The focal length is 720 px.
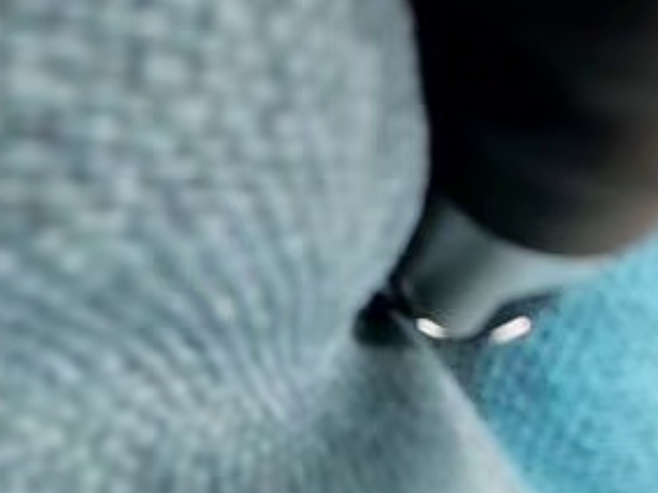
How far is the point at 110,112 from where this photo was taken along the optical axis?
0.181ft

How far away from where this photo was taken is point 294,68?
0.209 ft

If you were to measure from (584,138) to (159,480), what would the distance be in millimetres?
53

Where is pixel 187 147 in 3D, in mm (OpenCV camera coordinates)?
(-12, -8, 60)

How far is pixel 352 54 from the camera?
67 millimetres

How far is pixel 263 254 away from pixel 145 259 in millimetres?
12

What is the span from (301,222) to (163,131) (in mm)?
18

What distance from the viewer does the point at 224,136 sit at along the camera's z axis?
62mm

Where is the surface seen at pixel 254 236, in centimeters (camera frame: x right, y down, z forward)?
(-0.7, -0.1, 6.7)

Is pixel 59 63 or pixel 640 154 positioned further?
pixel 640 154

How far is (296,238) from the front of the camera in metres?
0.071

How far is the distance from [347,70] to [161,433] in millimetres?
38

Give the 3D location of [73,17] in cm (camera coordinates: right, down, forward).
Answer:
(-1.9, -1.7, 5.2)

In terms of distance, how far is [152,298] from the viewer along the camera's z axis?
2.51 inches

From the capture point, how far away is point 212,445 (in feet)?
0.237

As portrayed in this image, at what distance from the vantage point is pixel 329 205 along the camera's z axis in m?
0.072

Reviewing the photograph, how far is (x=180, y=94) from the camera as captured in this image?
58mm
